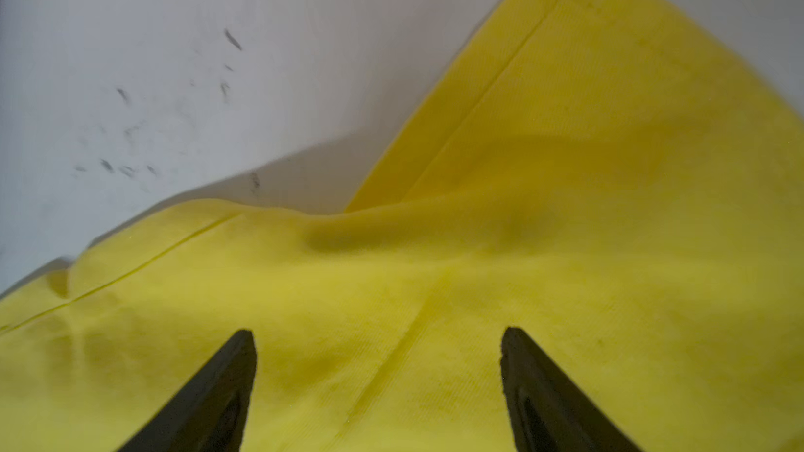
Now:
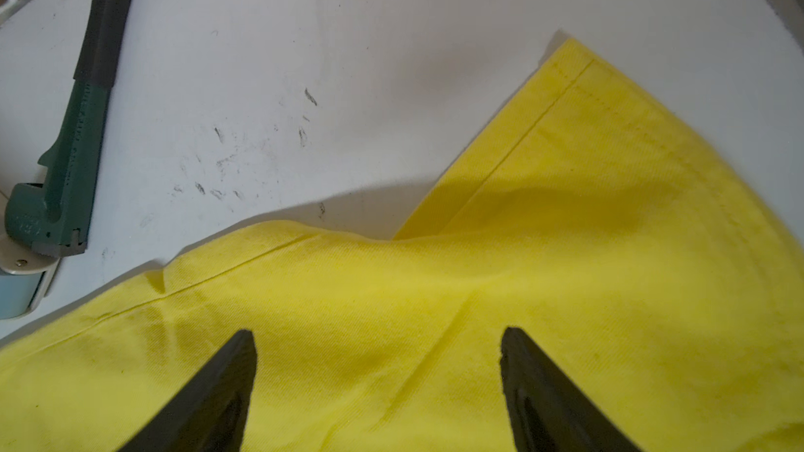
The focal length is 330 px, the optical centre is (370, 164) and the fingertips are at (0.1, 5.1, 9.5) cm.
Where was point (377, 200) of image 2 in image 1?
[322, 165]
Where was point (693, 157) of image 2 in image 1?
[727, 78]
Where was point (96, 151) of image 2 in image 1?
out of view
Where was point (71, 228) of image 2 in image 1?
out of view
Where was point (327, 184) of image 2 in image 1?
[259, 149]
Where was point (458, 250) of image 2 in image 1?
[423, 221]
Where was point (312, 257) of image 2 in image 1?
[235, 243]
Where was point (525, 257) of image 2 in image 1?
[509, 224]
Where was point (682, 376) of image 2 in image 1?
[711, 363]
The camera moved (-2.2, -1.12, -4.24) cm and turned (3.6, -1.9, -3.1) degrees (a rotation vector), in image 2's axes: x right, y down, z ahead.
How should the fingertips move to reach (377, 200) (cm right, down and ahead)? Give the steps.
Match in image 1: (322, 165)
Lens distortion: small
Corrected for the turn = (322, 165) rotated by (-3.6, 1.9, 3.1) degrees = (332, 183)
Shift in x = 332 - 377 = -45 px
Pixels from centre = 332 - 370 = -38 px
Depth = (focal length * move right - pixels from centre * move ahead) / shift = (330 * (-2.2) - (-38) * (-4.24)) / (-45) = (-726 - 161.12) / (-45) = -887.12 / (-45) = 19.7 cm
Right of the camera ≈ 0.4 cm
Down from the camera ≈ 2.0 cm
From the fingertips = (right, down, depth) - fingertips = (0.4, 2.0, 19.7) - (0.1, 5.1, 9.5) = (0.3, -3.1, 10.2) cm
Between the fingers? no
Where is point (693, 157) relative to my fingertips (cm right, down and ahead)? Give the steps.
Match in image 1: (727, 78)
Lens distortion: small
Corrected for the turn = (727, 78) rotated by (-3.6, 1.9, 3.1) degrees = (751, 117)
Shift in x = 751 - 693 = 58 px
Pixels from centre = 751 - 370 = 381 px
Depth = (focal length * move right - pixels from centre * move ahead) / shift = (330 * (-2.2) - 381 * (-4.24)) / 58 = (-726 - (-1615.44)) / 58 = 889.44 / 58 = 15.3 cm
Right of the camera = (x - centre x) * depth / focal length = (693 - 370) * 15.3 / 330 = 15.0 cm
Down from the camera = (y - centre y) * depth / focal length = (157 - 164) * 15.3 / 330 = -0.3 cm
From the fingertips = (right, down, depth) - fingertips = (15.0, -0.3, 15.3) - (0.1, 5.1, 9.5) = (14.9, -5.4, 5.8) cm
Between the fingers? no
